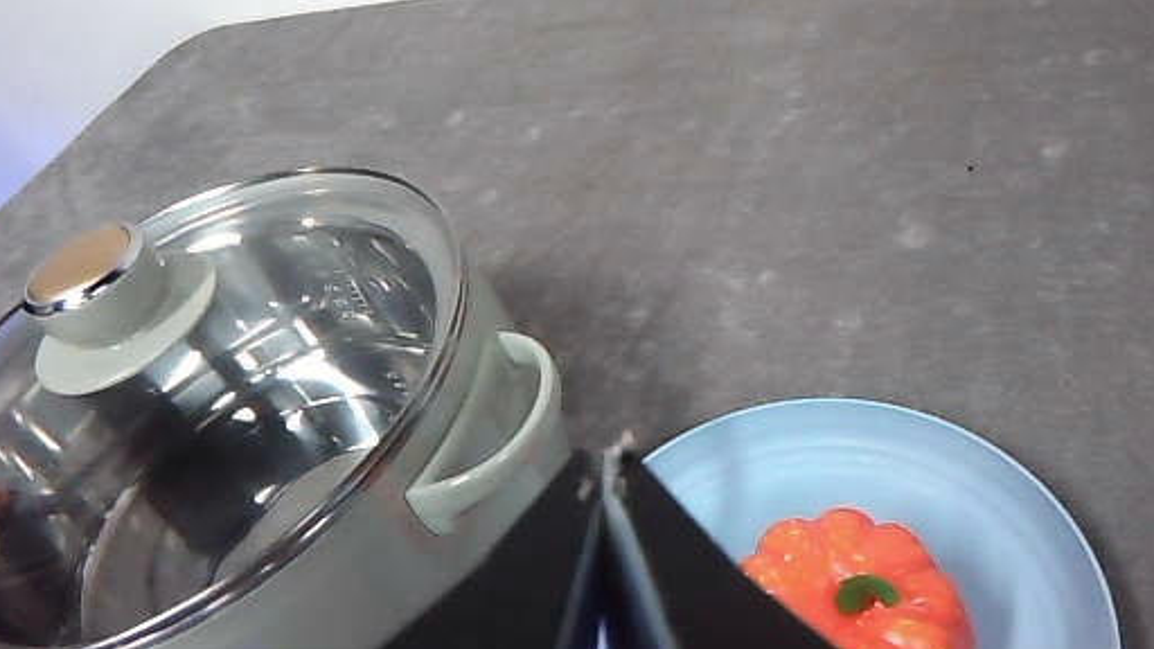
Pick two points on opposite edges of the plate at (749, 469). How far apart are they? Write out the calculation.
Real span ≈ 16.7 cm
Opposite edges: (703, 423), (1117, 624)
Span in pixels = √((1117 - 703)² + (624 - 423)²) = 460 px
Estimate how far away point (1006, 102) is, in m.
0.560
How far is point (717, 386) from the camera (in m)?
0.477
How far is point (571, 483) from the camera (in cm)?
11.6
